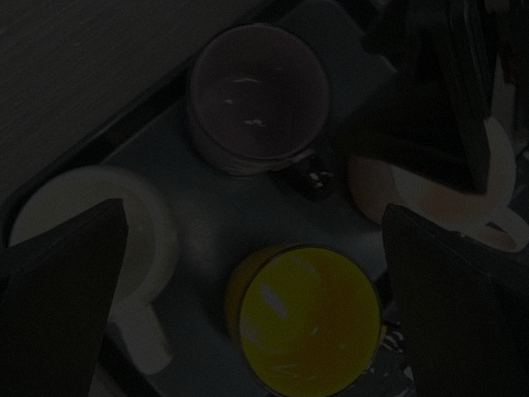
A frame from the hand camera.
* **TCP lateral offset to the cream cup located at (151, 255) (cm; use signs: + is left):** 5.8
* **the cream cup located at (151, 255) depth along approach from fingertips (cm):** 3.3
